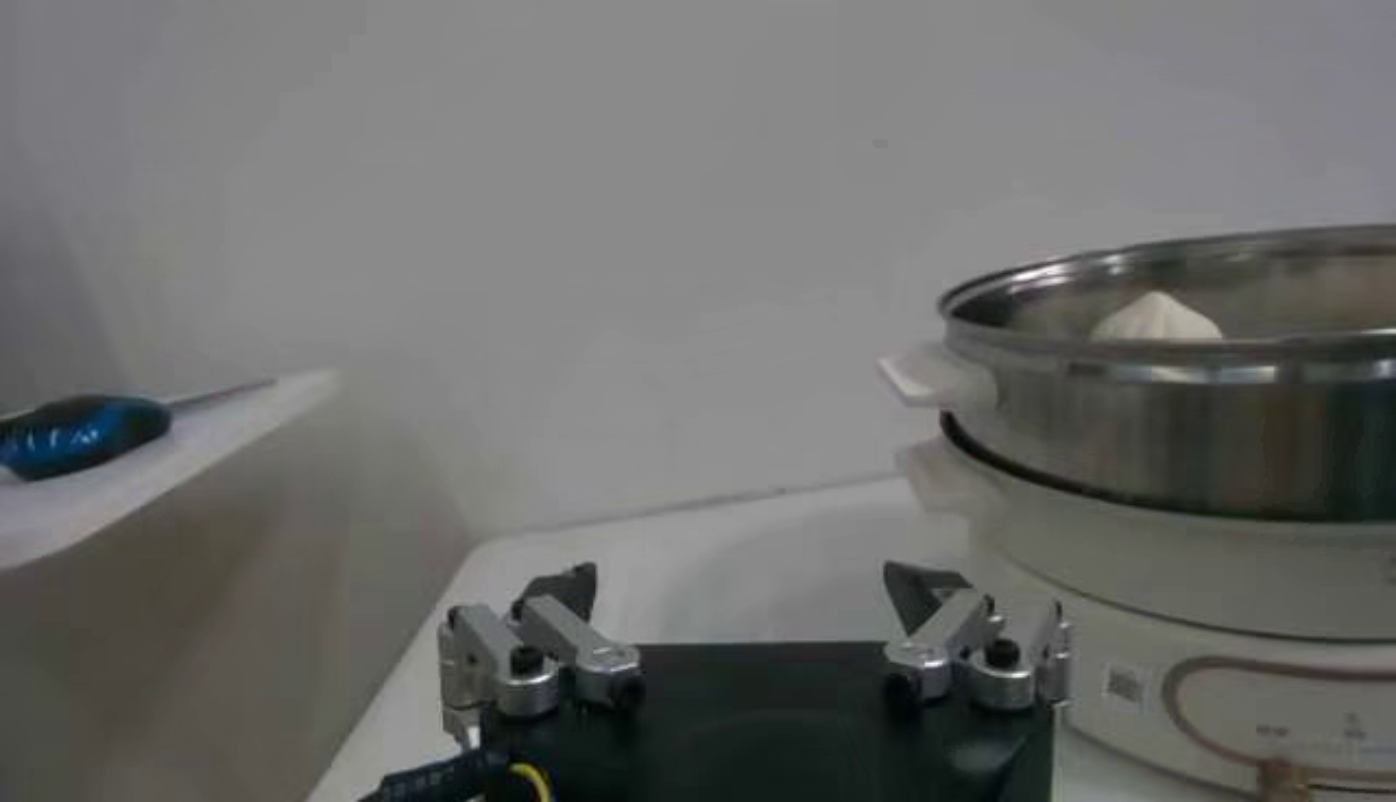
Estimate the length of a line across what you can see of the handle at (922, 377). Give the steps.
Actual span ≈ 5.5 cm
Endpoints: (884, 377), (991, 377)
Span in pixels = 991 − 884 = 107 px
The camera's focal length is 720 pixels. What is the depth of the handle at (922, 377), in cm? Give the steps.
Distance from the camera = focal length × actual span ÷ span in pixels = 720 × 5.5 ÷ 107 = 37.0 cm
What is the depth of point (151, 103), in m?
0.620
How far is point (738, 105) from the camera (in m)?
0.631
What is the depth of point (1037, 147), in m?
0.644
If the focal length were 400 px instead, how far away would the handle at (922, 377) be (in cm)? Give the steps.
Distance from the camera = focal length × actual span ÷ span in pixels = 400 × 5.5 ÷ 107 = 20.6 cm
